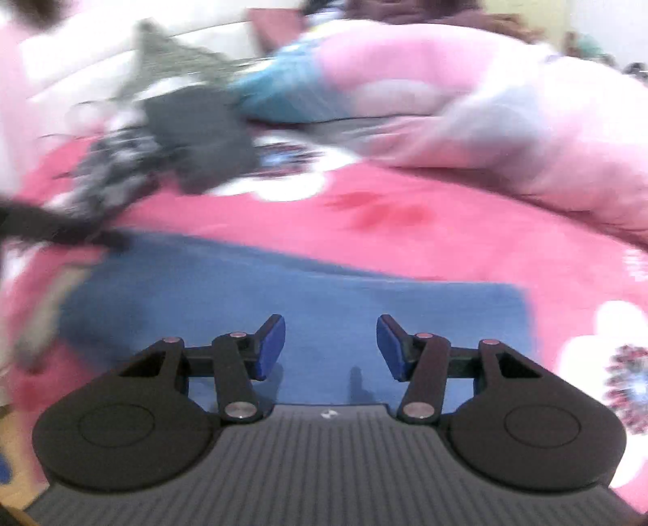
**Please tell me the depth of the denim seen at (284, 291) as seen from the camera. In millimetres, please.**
278 millimetres

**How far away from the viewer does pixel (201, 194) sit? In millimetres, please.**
412 millimetres

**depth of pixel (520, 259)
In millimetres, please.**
320 millimetres

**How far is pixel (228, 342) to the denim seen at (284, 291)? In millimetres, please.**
189 millimetres

